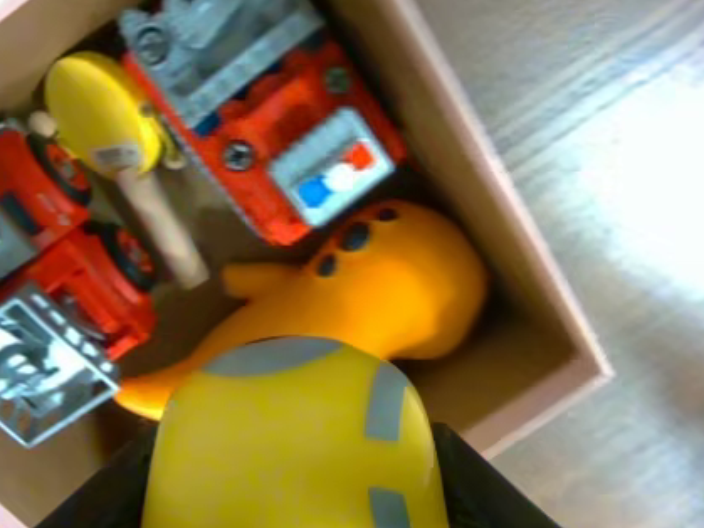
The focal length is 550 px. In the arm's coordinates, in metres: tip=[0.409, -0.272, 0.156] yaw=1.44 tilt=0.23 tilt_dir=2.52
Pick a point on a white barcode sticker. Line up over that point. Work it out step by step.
White barcode sticker: pixel (118, 157)
Where the gripper would land: (259, 246)
Offset right in the picture ≈ -0.055 m
Offset up in the picture ≈ 0.041 m
Picture right, in the arm's axes = (cos(yaw), sin(yaw)) = (cos(1.44), sin(1.44)) = (0.130, 0.991)
Picture up, in the arm's axes = (-sin(yaw), cos(yaw)) = (-0.991, 0.130)
Move = offset right * picture right + offset up * picture up = -0.055 * (0.130, 0.991) + 0.041 * (-0.991, 0.130) = (-0.048, -0.049) m
New position = tip + move = (0.409, -0.272) + (-0.048, -0.049) = (0.361, -0.321) m
Length of the move = sqrt((-0.048)^2 + (-0.049)^2) = 0.069 m
Lined up already (within 0.02 m)? 0.069 >= 0.02, so no
